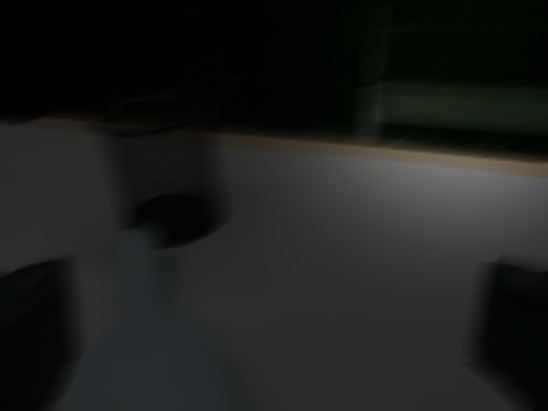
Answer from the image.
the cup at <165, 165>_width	7.2cm
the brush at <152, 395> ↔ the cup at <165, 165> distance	17.9cm
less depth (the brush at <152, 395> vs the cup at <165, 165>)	the brush
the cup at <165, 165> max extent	12.4cm
